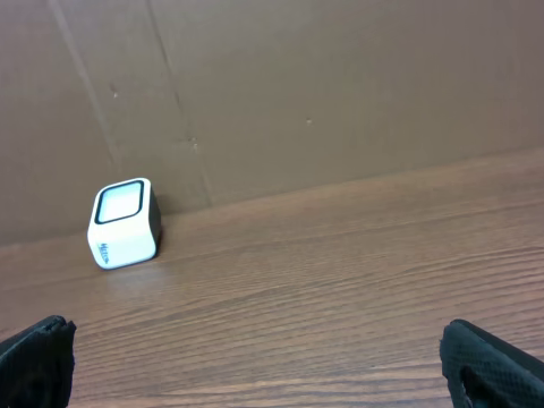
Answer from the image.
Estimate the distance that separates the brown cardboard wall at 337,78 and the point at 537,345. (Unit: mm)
421 mm
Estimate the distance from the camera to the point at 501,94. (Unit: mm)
560 mm
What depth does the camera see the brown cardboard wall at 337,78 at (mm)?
560 mm
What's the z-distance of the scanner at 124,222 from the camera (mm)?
517 mm
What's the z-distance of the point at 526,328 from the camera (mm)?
297 mm
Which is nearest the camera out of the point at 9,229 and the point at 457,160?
the point at 457,160
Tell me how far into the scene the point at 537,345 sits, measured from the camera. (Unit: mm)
282 mm
